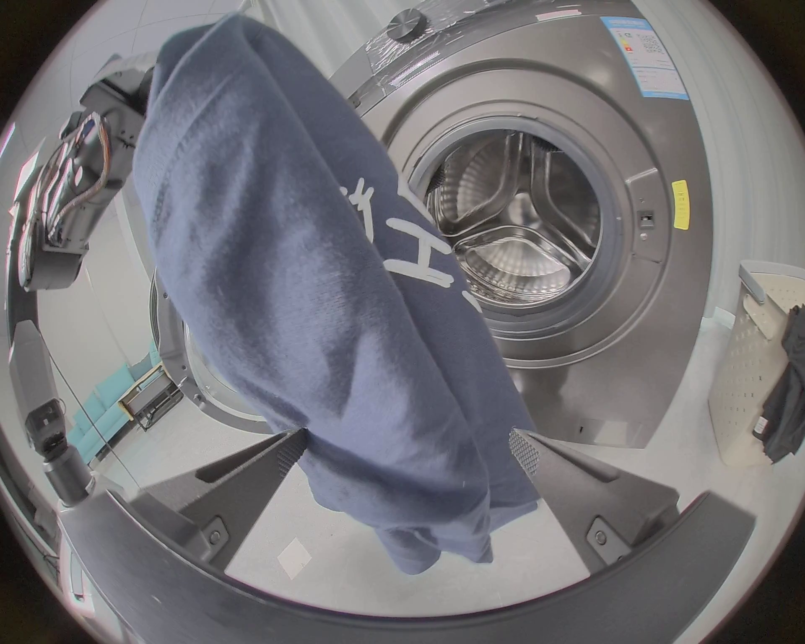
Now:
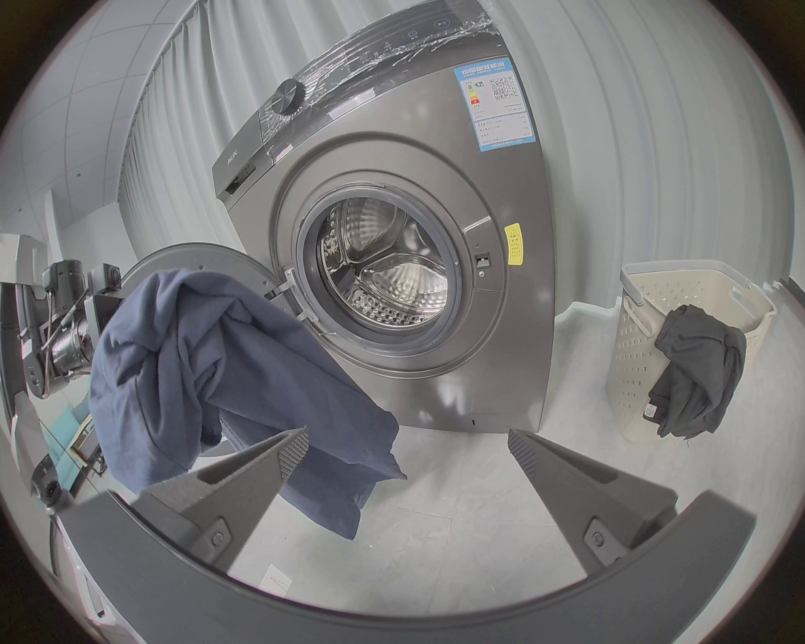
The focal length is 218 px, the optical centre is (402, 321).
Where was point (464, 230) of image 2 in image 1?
[628, 180]
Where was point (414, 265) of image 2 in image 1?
[518, 242]
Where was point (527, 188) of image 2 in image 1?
[688, 144]
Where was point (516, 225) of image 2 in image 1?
[683, 182]
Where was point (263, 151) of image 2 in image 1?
[373, 82]
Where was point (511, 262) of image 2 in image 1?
[677, 225]
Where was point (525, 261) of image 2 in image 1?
[691, 227]
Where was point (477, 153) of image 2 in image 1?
[639, 97]
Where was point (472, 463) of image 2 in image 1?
hidden
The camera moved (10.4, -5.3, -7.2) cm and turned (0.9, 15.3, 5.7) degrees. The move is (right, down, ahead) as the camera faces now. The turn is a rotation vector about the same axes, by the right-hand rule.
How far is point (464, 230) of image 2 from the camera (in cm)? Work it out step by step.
Same point in image 1: (628, 180)
Lens distortion: too large to triangulate
Estimated depth ≈ 27.8 cm
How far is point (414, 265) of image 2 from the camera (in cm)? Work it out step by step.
Same point in image 1: (518, 242)
Lens distortion: too large to triangulate
Estimated depth ≈ 64.5 cm
